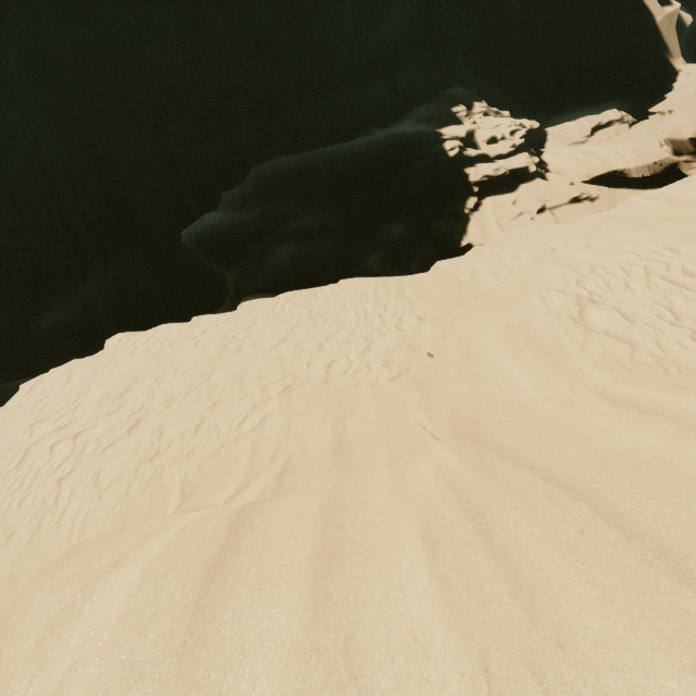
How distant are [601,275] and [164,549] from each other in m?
5.92

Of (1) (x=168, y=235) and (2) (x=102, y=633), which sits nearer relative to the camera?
(2) (x=102, y=633)

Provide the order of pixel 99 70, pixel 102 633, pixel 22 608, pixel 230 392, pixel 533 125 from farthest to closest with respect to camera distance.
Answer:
pixel 533 125 → pixel 99 70 → pixel 230 392 → pixel 22 608 → pixel 102 633

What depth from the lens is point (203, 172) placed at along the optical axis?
19453mm

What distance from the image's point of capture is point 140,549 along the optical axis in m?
2.64

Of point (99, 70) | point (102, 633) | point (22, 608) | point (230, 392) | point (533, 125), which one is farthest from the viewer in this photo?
point (533, 125)

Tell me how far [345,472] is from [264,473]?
3.91ft

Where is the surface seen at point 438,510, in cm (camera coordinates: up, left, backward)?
(-108, -60, -230)

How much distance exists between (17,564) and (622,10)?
3369 centimetres

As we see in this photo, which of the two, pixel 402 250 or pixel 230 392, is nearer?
pixel 230 392

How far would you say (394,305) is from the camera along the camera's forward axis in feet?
33.1

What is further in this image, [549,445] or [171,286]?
[171,286]

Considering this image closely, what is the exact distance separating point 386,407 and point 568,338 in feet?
8.03

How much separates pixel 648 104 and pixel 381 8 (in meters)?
16.4

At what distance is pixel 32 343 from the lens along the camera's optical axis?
19266 mm

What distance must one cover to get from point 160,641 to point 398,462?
9.19 feet

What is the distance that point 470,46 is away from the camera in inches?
828

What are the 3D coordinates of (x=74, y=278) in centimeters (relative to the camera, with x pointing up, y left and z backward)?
(392, 1551, -1973)

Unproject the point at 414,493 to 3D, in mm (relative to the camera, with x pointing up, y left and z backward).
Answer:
(-1113, -513, -2668)

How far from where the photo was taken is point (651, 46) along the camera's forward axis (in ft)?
66.3

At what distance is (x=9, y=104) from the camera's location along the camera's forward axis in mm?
17188

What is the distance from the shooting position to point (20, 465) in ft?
21.2

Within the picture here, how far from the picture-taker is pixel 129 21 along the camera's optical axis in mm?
16719
